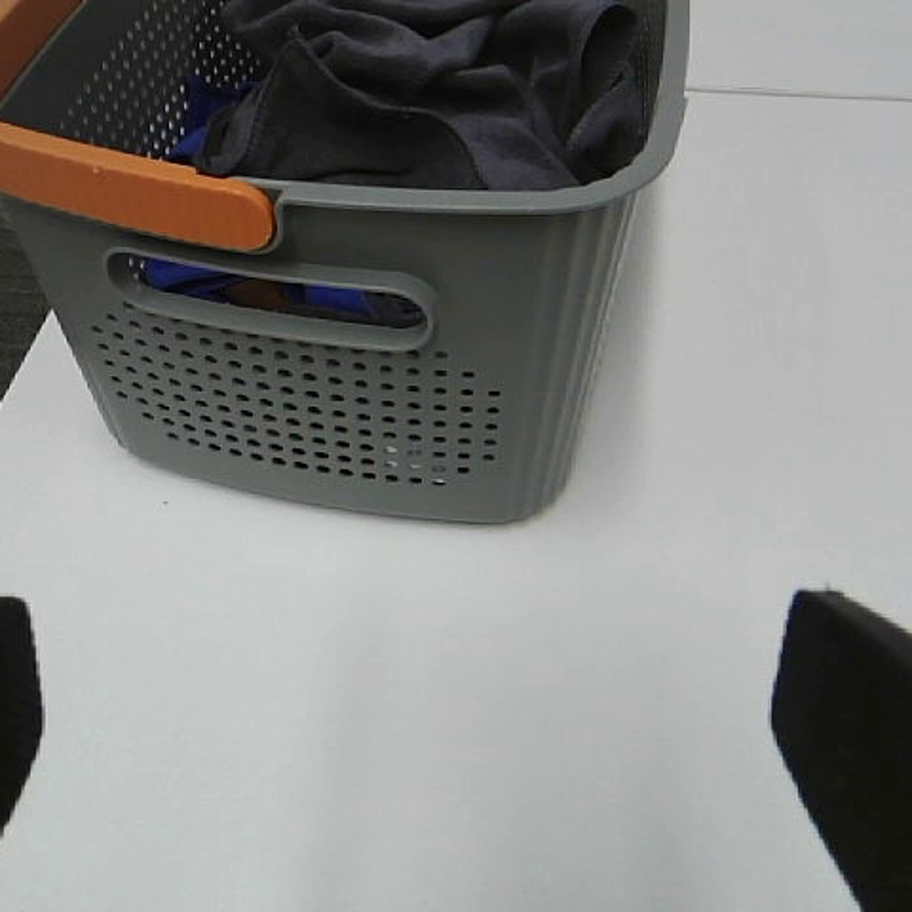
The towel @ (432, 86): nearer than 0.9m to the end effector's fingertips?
yep
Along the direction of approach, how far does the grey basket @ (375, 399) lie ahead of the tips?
Something like 0.246m.
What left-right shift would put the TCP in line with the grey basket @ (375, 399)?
Should be 0.010m to the left.
